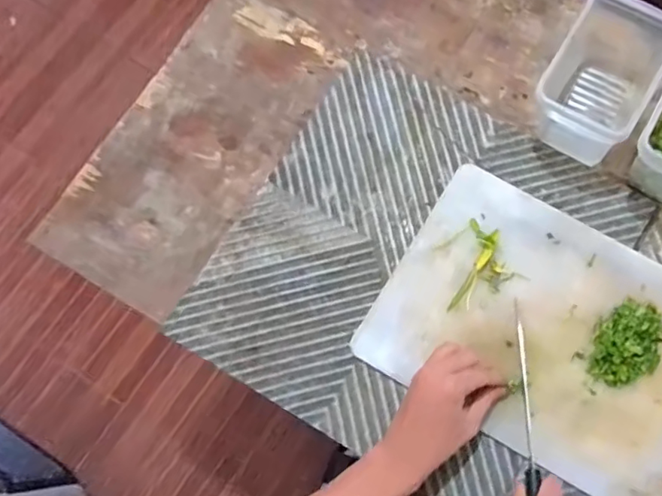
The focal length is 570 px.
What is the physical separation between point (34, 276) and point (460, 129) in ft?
4.783

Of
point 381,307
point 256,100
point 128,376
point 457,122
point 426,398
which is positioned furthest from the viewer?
point 128,376

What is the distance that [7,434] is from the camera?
1.537m

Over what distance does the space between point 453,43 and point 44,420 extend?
1.423 m

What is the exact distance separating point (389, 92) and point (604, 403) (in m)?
0.425

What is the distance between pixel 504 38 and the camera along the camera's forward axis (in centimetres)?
68.9

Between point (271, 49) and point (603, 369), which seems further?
point (271, 49)

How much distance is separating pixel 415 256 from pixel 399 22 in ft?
1.014

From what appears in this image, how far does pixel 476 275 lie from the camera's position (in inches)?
23.29

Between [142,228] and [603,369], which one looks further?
[142,228]

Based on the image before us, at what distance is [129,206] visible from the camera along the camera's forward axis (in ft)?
2.341

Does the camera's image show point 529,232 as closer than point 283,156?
Yes

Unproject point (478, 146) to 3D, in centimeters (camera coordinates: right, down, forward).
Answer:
(17.2, -11.6, 64.4)

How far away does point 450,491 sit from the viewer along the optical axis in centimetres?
54.0

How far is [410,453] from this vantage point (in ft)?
1.589

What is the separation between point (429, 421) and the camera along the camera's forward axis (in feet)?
1.602

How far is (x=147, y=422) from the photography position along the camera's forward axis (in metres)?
1.556

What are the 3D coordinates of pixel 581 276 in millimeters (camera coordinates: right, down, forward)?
(267, 29, 568)

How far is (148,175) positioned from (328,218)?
0.222 meters

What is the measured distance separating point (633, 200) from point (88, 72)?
71.72 inches

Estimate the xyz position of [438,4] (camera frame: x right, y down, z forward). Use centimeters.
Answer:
(13.9, -30.2, 72.2)

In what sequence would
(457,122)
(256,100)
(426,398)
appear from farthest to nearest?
1. (256,100)
2. (457,122)
3. (426,398)

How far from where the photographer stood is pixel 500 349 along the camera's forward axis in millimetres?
563
